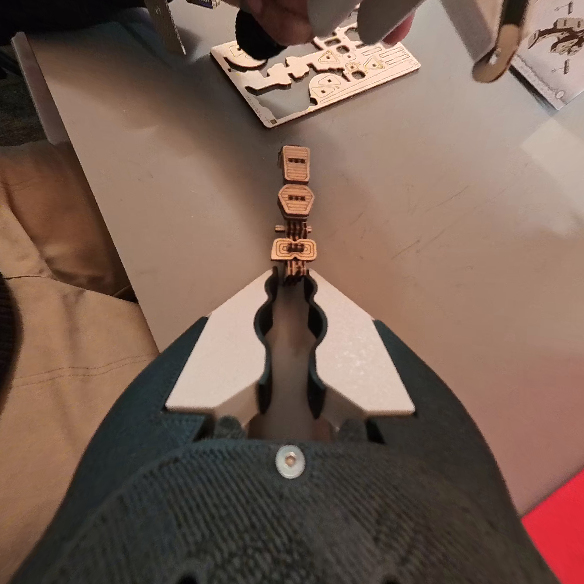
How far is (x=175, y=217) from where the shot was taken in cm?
16.0

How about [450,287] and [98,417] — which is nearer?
[450,287]

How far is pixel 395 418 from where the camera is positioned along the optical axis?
2.44 inches

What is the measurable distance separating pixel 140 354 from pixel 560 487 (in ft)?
1.025

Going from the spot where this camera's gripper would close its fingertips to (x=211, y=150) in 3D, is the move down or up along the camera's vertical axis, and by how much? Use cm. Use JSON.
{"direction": "up", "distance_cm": 8.8}

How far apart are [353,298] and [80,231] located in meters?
0.291

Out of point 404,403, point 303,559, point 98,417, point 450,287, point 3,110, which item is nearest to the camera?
point 303,559

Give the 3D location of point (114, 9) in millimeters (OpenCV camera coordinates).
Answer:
(-143, -228, 198)

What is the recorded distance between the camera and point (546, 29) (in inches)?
8.58

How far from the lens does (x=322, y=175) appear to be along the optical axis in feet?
0.600

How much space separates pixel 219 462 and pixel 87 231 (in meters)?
0.312

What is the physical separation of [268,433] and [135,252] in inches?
5.21

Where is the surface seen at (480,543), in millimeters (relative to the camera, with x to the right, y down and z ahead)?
(31, 41, 40)

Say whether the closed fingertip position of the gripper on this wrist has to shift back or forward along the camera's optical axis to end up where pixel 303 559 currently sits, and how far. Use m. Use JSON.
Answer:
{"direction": "back", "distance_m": 0.114}

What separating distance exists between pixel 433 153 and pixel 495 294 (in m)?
0.123

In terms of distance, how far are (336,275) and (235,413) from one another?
115mm

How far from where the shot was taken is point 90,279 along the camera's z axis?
0.875 feet

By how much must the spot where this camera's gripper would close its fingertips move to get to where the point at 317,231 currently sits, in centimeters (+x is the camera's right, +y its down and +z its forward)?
(1.8, -2.8, 1.7)

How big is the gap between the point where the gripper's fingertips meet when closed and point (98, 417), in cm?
19.4

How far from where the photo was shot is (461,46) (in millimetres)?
243

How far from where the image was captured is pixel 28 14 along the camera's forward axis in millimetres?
178

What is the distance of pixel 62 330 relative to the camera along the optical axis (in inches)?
8.17

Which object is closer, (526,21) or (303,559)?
(303,559)

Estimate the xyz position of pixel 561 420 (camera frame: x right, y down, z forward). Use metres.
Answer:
(0.169, 0.080, 0.153)

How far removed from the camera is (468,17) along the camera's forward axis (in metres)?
0.069

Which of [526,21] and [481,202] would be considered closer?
[526,21]

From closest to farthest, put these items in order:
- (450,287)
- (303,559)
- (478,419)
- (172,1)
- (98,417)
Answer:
(303,559) < (478,419) < (450,287) < (98,417) < (172,1)
